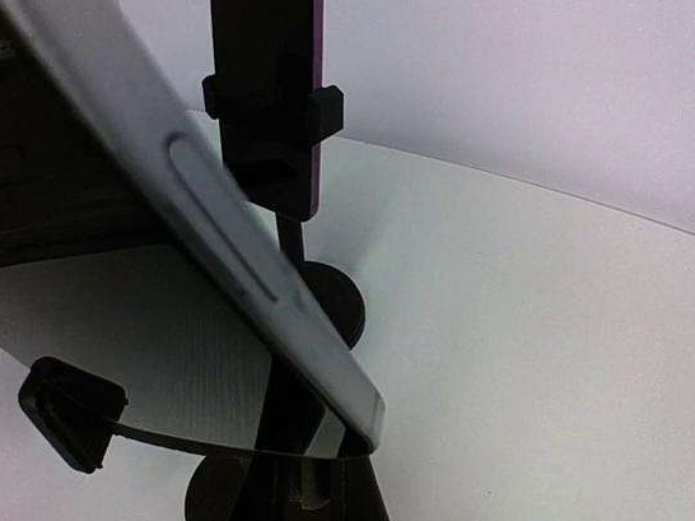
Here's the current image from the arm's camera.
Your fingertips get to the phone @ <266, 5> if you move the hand 1 cm to the left, 10 cm up and 17 cm forward.
